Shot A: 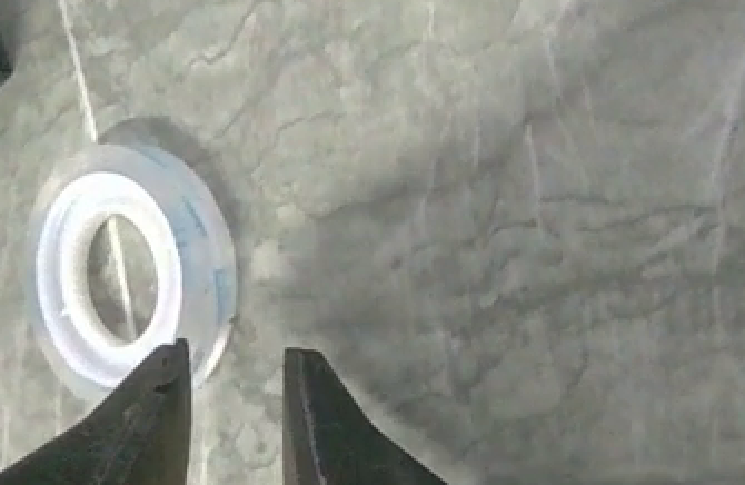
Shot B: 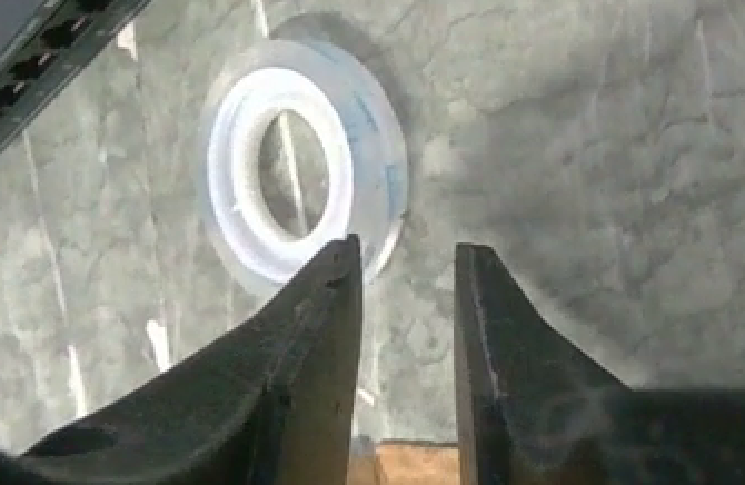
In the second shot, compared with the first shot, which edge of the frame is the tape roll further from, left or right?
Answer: left
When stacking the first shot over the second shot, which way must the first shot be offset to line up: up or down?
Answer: up
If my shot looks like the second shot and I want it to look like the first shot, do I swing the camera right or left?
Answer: right
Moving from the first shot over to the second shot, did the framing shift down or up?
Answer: down
